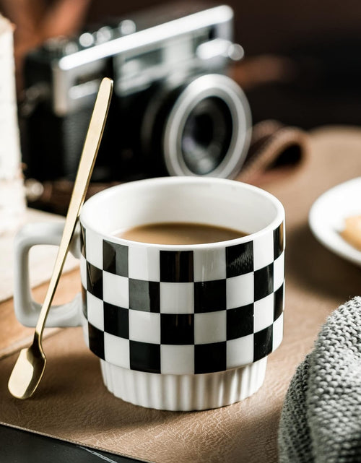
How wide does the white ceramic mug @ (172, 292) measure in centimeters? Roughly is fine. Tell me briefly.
Close to 10 centimetres.

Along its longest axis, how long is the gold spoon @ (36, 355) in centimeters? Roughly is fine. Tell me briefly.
Looks like 13 centimetres.

